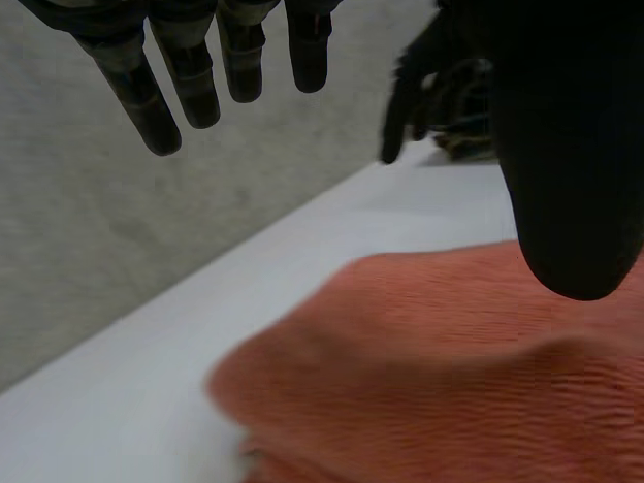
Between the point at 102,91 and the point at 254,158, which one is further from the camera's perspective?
the point at 254,158

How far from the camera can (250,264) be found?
1.860 feet

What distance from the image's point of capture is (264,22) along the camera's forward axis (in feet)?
2.299

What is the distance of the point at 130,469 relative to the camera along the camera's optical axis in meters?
0.271

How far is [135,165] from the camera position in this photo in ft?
1.930

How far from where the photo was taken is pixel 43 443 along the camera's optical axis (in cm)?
35.0

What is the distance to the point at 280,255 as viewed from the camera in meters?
0.550

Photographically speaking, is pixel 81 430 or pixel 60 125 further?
pixel 60 125

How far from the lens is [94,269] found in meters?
0.561

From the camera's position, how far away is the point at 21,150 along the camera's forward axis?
508 millimetres

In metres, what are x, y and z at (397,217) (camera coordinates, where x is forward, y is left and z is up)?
(0.496, -0.093, 0.030)

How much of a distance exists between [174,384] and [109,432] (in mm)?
59

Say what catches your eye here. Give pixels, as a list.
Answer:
- cloth (454, 376)

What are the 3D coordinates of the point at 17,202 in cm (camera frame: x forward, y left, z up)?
(50.7, 38.6, 4.9)

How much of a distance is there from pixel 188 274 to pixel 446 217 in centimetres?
40.7

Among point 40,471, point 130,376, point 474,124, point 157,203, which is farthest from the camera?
point 157,203

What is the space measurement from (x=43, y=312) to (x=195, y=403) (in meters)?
0.347

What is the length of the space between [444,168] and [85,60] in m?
0.522
